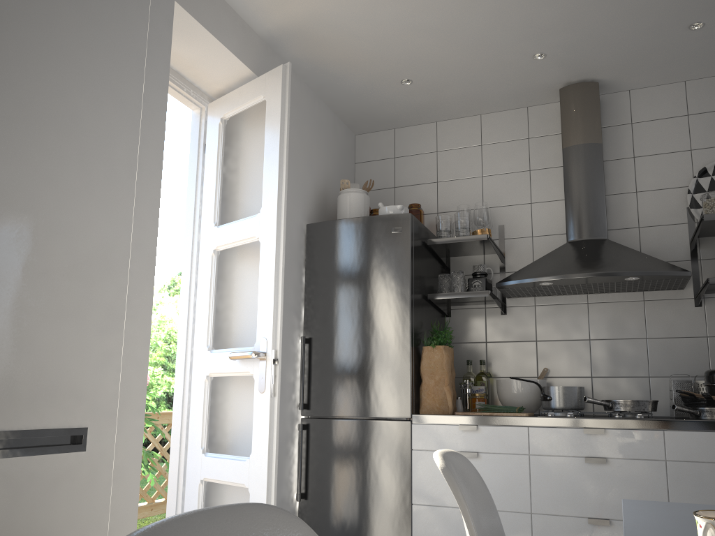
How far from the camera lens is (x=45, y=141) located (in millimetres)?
1136

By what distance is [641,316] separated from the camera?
3.14 meters

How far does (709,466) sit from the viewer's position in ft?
7.75

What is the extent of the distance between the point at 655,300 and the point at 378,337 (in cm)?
143

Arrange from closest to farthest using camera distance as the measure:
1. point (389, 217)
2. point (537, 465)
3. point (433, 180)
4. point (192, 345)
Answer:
point (537, 465) < point (192, 345) < point (389, 217) < point (433, 180)

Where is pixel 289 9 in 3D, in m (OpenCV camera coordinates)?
(-0.30, -1.23, 2.70)

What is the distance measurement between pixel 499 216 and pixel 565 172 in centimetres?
45

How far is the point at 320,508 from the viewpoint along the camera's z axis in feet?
9.56

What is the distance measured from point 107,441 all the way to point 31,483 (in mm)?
178

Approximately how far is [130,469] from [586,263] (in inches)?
90.0

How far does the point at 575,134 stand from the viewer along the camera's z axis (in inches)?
126

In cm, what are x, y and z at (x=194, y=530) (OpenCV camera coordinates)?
(-12, 17, 45)

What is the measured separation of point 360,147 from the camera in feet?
12.9

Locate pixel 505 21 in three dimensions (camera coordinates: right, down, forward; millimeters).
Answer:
(664, -1211, 2771)

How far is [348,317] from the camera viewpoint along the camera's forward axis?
3017 mm

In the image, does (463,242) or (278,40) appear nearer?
(278,40)

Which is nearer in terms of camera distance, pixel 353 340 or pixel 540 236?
pixel 353 340

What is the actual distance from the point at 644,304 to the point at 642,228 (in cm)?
40

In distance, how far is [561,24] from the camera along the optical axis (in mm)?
2780

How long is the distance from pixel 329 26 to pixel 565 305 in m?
1.84

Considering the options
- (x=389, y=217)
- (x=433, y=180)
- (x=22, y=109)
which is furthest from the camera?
(x=433, y=180)

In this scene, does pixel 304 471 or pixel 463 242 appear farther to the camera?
pixel 463 242

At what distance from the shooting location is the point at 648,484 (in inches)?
95.7
